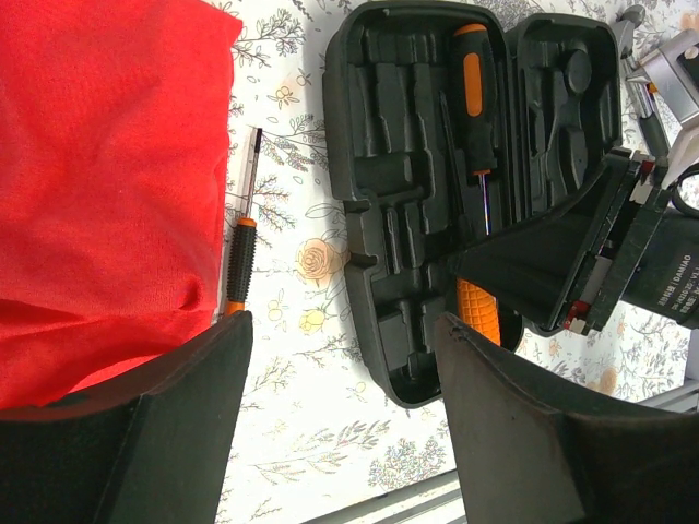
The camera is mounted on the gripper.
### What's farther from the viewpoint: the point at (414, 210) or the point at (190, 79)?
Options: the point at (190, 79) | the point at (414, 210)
the point at (414, 210)

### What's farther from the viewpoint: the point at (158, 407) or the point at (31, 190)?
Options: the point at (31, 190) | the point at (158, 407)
the point at (31, 190)

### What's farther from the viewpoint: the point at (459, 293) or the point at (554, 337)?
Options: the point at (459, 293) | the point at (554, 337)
the point at (554, 337)

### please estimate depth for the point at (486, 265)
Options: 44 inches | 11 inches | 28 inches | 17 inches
11 inches

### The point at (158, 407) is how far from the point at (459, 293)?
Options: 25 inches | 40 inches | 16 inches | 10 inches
10 inches

